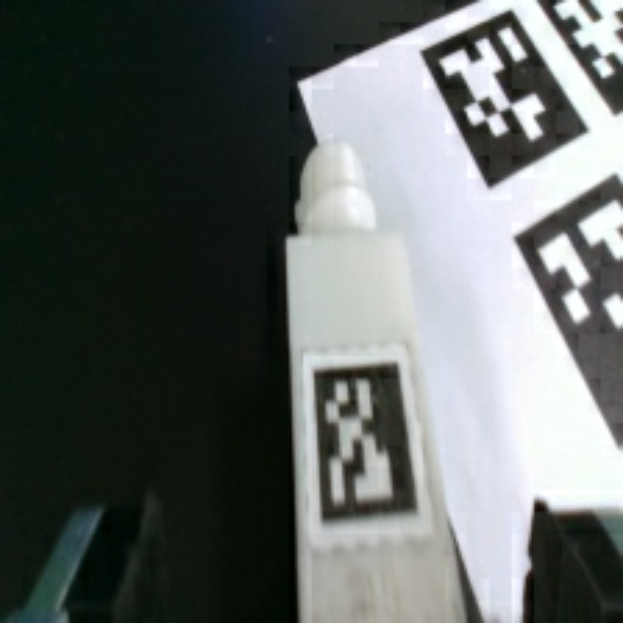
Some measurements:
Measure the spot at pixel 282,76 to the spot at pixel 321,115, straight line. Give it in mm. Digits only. 21
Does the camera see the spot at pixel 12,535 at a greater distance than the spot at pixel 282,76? Nope.
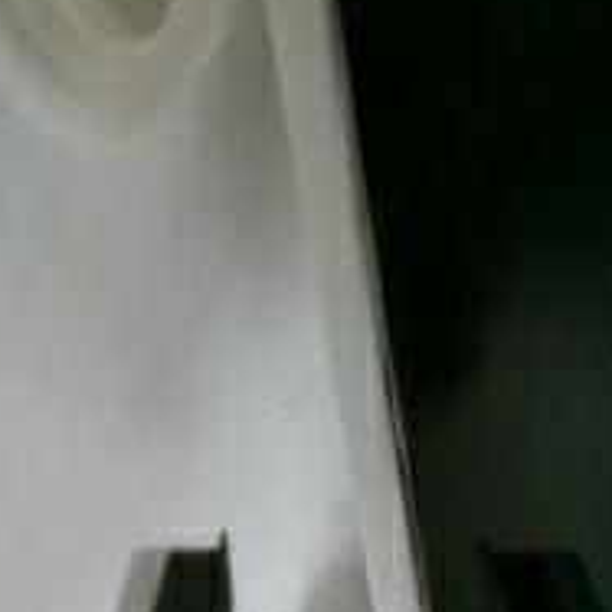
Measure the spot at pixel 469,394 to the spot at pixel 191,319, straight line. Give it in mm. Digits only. 53
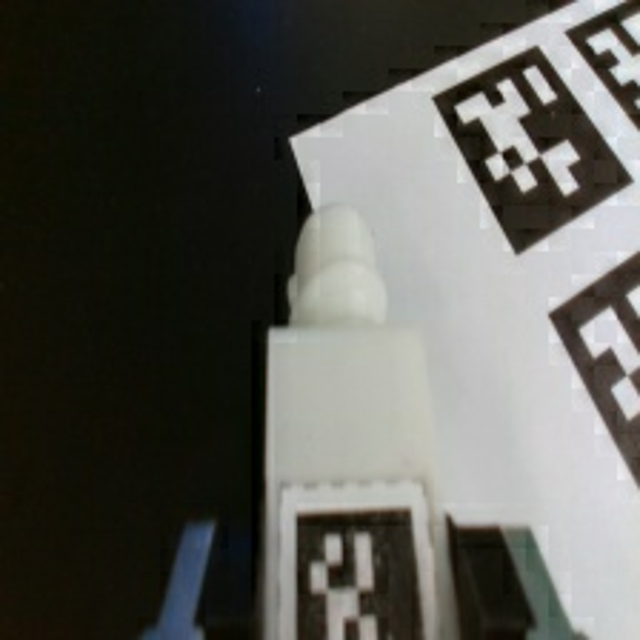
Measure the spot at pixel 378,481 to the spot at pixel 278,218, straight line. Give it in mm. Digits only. 76
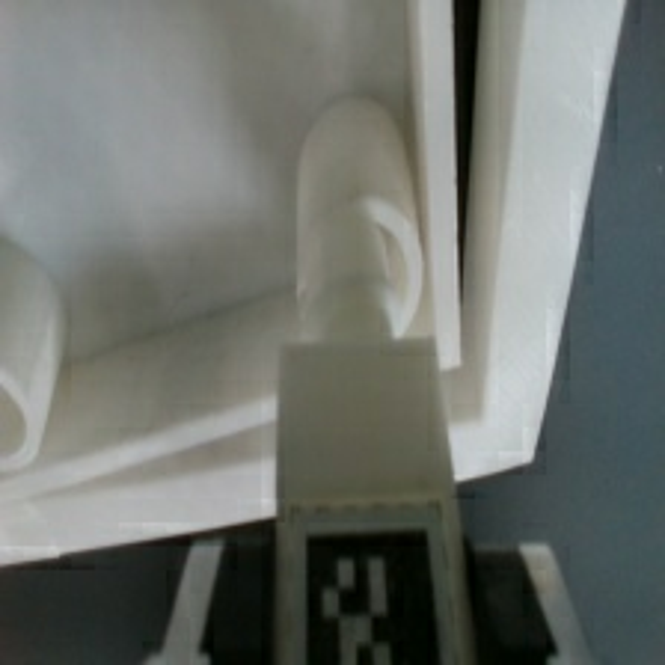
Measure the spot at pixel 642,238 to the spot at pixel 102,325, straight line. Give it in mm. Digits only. 185
